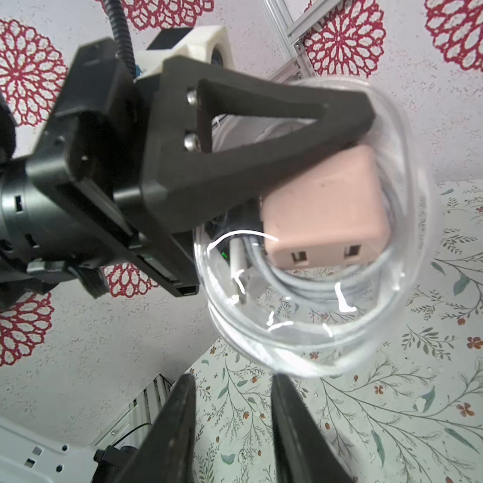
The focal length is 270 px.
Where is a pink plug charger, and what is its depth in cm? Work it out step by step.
Location: (323, 215)
Edge pixels: (264, 224), (382, 199)
Span in pixels = sqrt((382 - 264)^2 + (224 - 199)^2) = 121 px
Real span ≈ 3.8 cm
Depth = focal length * real span / span in pixels = 270 * 3.8 / 121 = 8.5 cm
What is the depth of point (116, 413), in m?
0.641
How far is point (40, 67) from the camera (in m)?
0.508
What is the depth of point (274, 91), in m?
0.100
